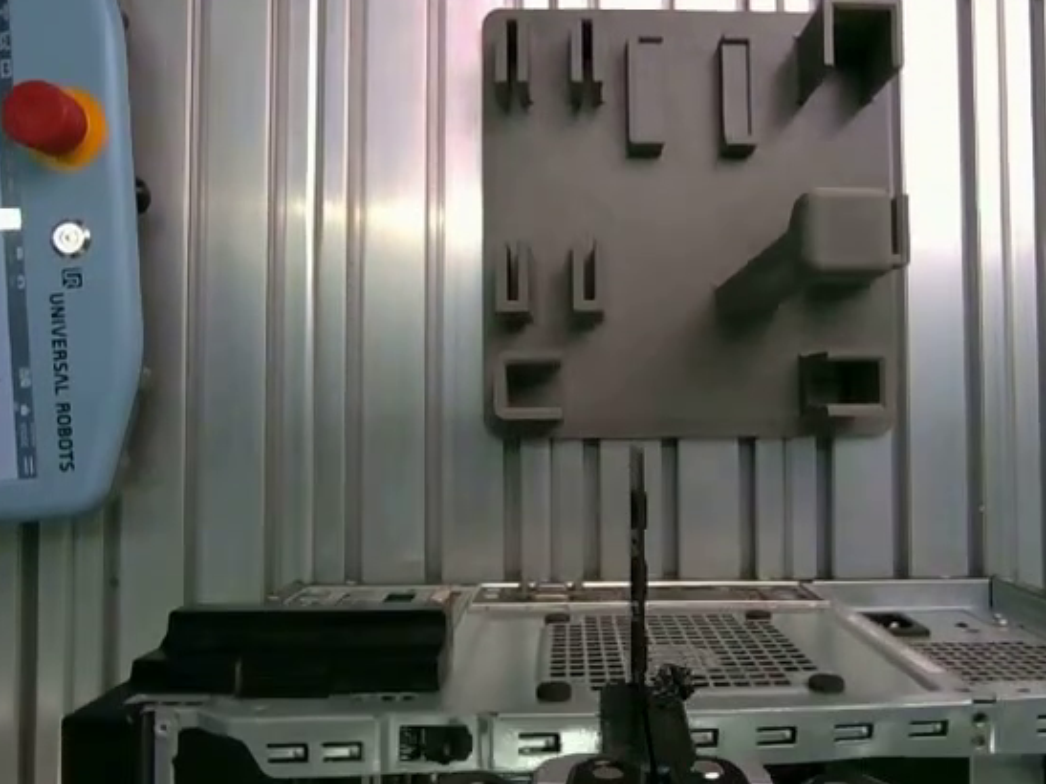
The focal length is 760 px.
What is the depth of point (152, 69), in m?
0.379
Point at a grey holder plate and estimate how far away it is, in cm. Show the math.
Position in the image: (660, 144)
Edge pixels: (690, 14), (698, 436)
Size in the image = sqrt((698 - 690)^2 + (436 - 14)^2) = 422 px
Physical size: about 21.5 cm
Distance from the camera = focal length * physical size / size in the image = 760 * 21.5 / 422 = 38.7 cm
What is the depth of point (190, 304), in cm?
37.6
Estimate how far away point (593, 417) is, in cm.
37.7
